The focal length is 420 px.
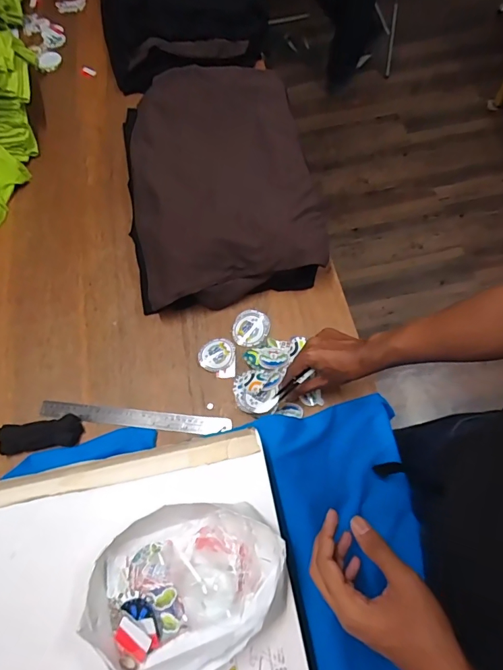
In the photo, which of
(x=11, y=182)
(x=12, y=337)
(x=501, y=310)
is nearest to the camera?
(x=501, y=310)

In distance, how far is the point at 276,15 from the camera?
182.4cm

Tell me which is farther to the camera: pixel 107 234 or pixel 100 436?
pixel 107 234

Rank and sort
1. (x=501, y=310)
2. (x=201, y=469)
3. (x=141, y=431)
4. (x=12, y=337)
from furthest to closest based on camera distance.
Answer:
(x=12, y=337), (x=141, y=431), (x=201, y=469), (x=501, y=310)

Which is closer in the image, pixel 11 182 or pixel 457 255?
pixel 11 182

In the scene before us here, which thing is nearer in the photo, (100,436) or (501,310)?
(501,310)

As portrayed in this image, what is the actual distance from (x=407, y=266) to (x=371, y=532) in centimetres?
144.6

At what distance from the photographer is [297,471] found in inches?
23.63

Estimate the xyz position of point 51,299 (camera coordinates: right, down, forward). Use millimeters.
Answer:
(-379, -67, 814)

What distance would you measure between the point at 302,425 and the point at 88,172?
687 millimetres

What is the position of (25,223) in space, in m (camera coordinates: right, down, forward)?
(-0.463, -0.229, 0.880)

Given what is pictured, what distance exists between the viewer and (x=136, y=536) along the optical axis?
1.574ft

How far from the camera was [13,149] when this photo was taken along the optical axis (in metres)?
0.909

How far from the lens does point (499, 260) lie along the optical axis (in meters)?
1.631

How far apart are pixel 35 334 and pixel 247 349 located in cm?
39.7

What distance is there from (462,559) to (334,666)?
230mm

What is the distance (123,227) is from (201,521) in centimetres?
59.9

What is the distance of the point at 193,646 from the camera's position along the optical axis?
0.440 m

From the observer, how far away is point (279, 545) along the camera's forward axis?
43.6 centimetres

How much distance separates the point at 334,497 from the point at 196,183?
2.063 feet

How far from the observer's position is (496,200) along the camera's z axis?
174.1 cm

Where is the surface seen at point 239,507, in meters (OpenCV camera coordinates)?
(-0.014, 0.199, 0.488)

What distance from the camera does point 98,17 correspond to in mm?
1105
